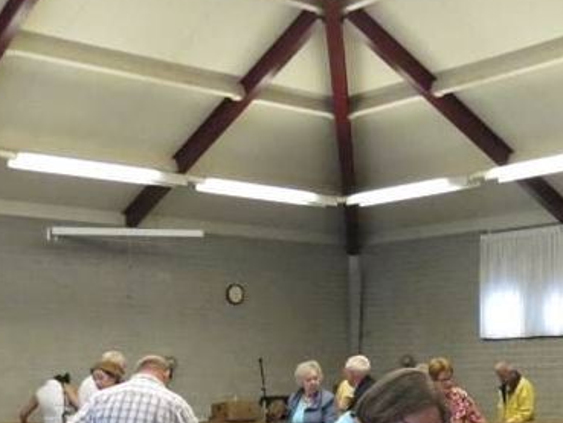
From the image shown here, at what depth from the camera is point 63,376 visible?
1252 centimetres

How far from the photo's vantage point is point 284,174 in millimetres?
13678

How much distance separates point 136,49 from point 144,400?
22.0ft

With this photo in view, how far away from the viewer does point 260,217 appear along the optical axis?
14.8 metres

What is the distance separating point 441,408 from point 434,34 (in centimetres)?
895

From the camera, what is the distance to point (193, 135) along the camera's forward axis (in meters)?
12.6

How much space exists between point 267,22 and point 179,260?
13.4 feet

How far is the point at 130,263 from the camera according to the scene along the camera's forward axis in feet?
45.1

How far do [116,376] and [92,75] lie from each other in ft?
18.3

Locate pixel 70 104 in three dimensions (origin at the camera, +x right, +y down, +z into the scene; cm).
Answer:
(-218, -110, 1154)

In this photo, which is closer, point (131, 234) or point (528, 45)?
point (528, 45)

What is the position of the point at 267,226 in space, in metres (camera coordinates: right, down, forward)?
(-0.18, 0.22, 14.94)

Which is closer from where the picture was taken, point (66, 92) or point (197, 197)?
point (66, 92)

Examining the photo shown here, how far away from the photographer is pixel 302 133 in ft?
43.1

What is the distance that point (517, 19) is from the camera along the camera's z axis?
33.9 feet

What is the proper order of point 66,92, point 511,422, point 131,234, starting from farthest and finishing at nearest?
point 131,234
point 66,92
point 511,422

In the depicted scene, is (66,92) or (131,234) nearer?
(66,92)

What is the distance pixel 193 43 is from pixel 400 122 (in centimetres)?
292

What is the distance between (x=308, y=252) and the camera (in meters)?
15.4

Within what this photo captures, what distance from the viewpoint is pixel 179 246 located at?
1408 cm

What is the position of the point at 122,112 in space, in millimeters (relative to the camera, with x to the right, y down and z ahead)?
(-1699, -1062, 11904)

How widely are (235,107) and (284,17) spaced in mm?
1254

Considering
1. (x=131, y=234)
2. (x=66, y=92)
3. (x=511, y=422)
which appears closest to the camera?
(x=511, y=422)
